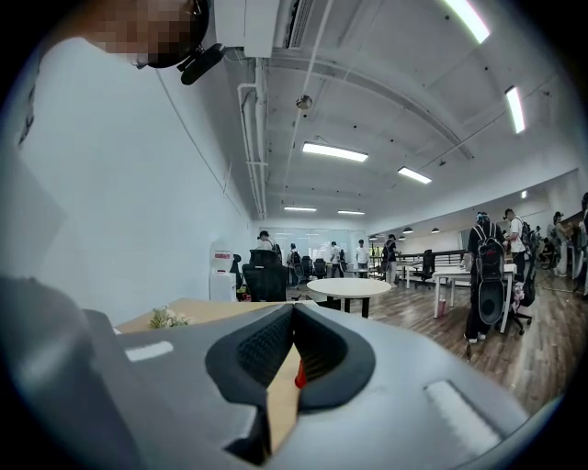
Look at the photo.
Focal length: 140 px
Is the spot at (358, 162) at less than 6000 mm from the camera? Yes
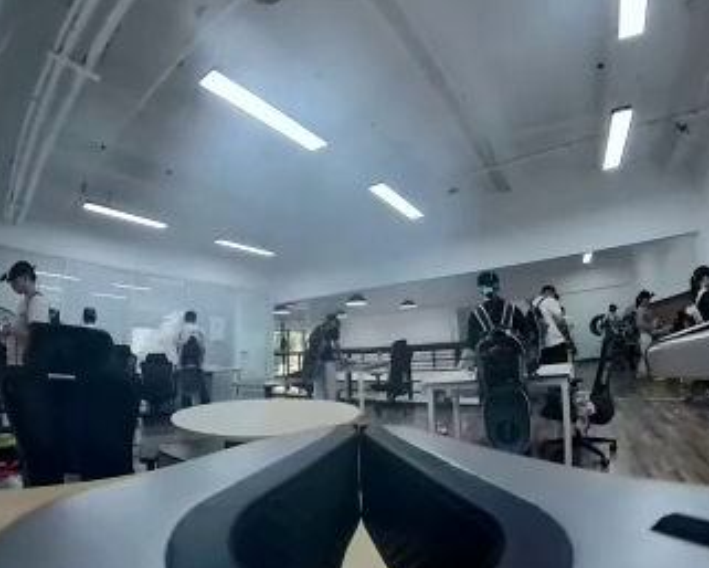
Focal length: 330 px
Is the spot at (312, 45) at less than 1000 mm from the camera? No
